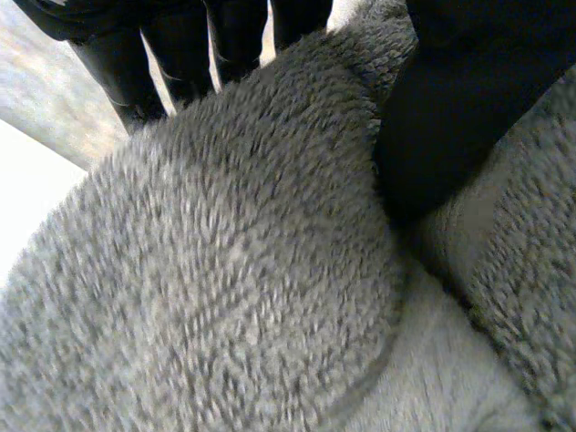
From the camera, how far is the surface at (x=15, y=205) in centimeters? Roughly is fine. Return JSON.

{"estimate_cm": 36}

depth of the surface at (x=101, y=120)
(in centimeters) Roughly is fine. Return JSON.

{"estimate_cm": 44}

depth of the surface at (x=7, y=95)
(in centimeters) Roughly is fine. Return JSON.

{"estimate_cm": 42}

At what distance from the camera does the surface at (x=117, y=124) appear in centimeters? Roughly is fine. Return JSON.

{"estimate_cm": 44}

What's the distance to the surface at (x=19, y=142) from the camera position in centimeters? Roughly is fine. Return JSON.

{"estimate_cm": 41}

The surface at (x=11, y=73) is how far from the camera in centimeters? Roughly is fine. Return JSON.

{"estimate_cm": 41}

